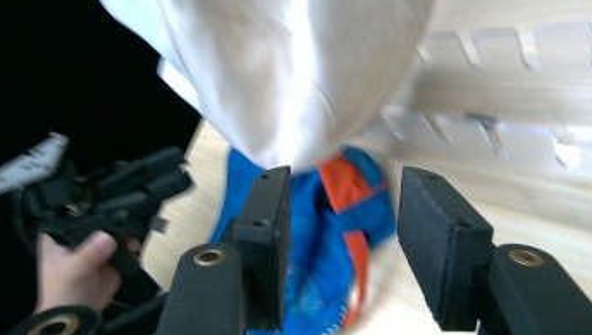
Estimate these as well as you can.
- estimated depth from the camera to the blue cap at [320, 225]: 33.1 cm.
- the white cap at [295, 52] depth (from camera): 18.2 cm.
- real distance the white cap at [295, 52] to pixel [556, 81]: 20.3 cm.
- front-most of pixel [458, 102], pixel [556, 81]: Pixel [556, 81].
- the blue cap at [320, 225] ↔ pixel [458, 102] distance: 15.8 cm.
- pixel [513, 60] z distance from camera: 28.7 cm.
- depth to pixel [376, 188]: 30.6 cm.
